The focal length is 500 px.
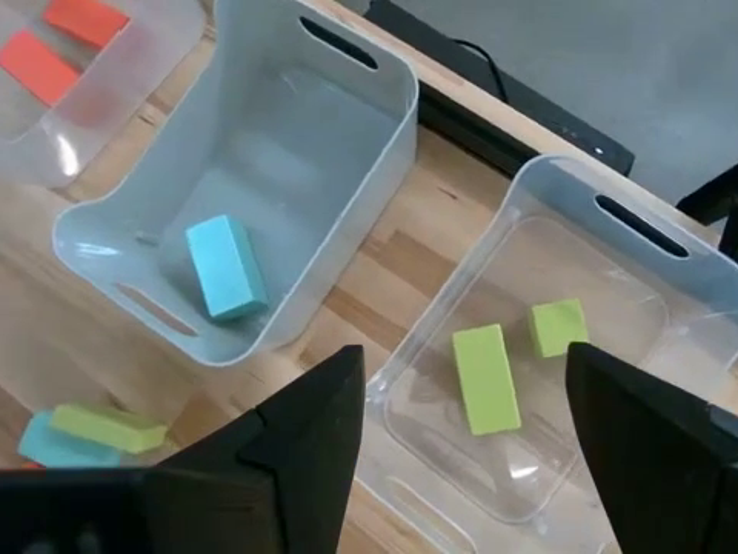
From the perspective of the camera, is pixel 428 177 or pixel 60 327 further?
pixel 60 327

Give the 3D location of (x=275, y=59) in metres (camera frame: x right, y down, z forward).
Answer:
(-0.064, -0.152, 0.357)

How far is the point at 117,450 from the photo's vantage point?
350mm

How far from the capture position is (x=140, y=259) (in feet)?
1.15

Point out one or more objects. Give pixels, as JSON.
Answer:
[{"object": "clear plastic bin", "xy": [694, 293]}]

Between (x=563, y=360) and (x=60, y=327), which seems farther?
(x=60, y=327)

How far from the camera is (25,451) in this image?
0.35m

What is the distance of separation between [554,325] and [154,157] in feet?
0.88

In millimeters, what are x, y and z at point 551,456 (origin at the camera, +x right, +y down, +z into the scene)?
(115, 113, 303)

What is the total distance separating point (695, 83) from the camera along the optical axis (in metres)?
1.15

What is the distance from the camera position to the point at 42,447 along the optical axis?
0.35 m

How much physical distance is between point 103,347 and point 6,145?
0.14 m

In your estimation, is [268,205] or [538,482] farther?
[268,205]

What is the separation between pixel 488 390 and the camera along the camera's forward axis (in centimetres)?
28.2

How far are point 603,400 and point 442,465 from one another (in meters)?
0.25

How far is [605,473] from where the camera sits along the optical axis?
8.4 centimetres

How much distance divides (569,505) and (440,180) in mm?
226

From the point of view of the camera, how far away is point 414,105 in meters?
0.27
